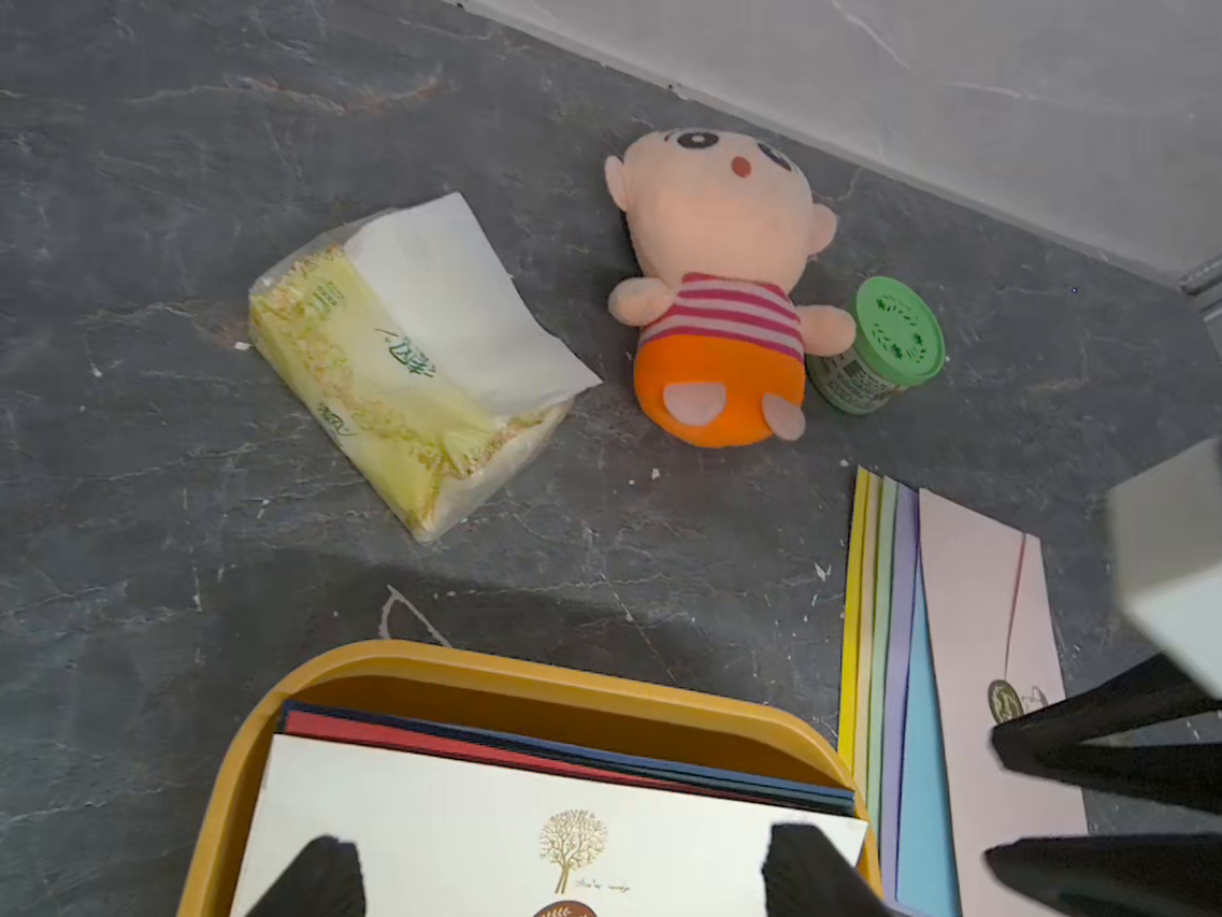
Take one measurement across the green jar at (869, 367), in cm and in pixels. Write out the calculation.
Actual size ≈ 8.1 cm
Opposite edges: (839, 408), (922, 299)
Size in pixels = √((922 - 839)² + (408 - 299)²) = 137 px
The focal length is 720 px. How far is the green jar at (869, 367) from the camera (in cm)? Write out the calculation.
Depth = focal length · actual size / size in pixels = 720 · 8.1 / 137 = 42.6 cm
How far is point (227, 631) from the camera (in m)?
0.290
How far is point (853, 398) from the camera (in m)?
0.453
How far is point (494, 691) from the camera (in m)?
0.258
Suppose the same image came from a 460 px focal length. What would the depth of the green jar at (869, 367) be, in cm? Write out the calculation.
Depth = focal length · actual size / size in pixels = 460 · 8.1 / 137 = 27.2 cm
